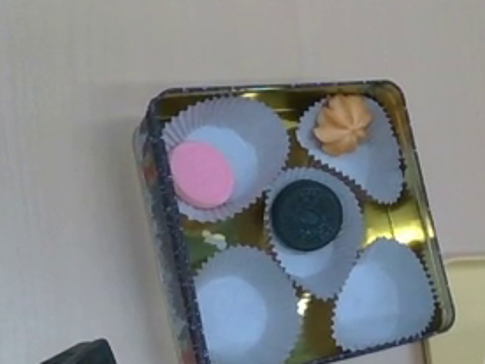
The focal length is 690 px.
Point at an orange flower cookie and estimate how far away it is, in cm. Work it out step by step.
Location: (347, 122)
Edges: (341, 94), (341, 153)
Size in the image = 153 - 94 = 59 px
Actual size ≈ 4.0 cm
Distance = focal length · actual size / size in the image = 690 · 4.0 / 59 = 46.8 cm
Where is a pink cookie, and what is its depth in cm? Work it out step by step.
Location: (199, 173)
Edges: (194, 141), (210, 207)
Size in the image = √((210 - 194)² + (207 - 141)²) = 68 px
Actual size ≈ 4.3 cm
Distance = focal length · actual size / size in the image = 690 · 4.3 / 68 = 43.6 cm
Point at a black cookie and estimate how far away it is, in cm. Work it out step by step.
Location: (306, 213)
Edges: (281, 191), (331, 240)
Size in the image = √((331 - 281)² + (240 - 191)²) = 70 px
Actual size ≈ 4.5 cm
Distance = focal length · actual size / size in the image = 690 · 4.5 / 70 = 44.4 cm
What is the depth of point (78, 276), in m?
0.394
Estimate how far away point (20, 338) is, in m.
0.375
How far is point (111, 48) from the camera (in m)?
0.424
